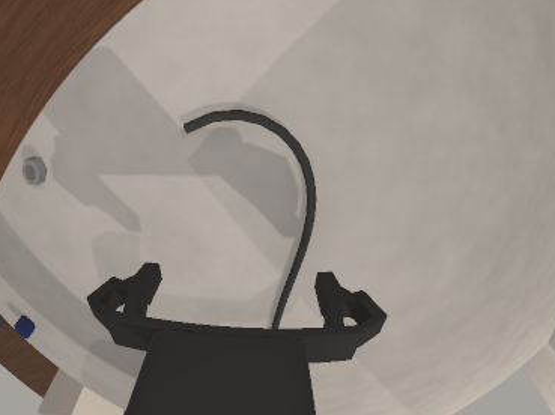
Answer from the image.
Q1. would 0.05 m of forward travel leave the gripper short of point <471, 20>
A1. No

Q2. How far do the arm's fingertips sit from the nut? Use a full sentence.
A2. Right now, the nut is 0.176 m from the gripper tips.

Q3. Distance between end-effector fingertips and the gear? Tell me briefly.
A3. Straight-line range from the fingertips to the gear: 0.311 m.

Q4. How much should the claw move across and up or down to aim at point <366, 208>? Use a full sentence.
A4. The gripper is lined up with point <366, 208> once it moves 0.086 m to the right and 0.035 m up.

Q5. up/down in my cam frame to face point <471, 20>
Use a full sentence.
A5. From the wrist cam's viewpoint, getting the tool on point <471, 20> means going up.

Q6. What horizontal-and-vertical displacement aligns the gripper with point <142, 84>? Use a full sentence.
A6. Lining the jaws up with point <142, 84> requires a translation of 0.055 m to the left and 0.116 m up.

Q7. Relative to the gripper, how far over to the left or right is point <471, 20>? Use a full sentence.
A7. The lateral move that lines the hand up with point <471, 20> is 0.165 m to the right.

